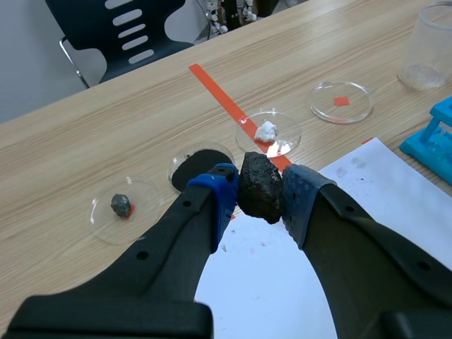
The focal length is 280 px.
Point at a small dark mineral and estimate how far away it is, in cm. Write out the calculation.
Location: (259, 180)
Endpoints: (239, 187), (282, 187)
Apparent span = 282 − 239 = 43 px
Actual span ≈ 2.0 cm
Distance from the camera = focal length × actual span / apparent span = 280 × 2.0 / 43 = 13.0 cm
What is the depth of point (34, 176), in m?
0.380
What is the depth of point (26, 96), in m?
0.866
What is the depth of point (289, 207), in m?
0.128
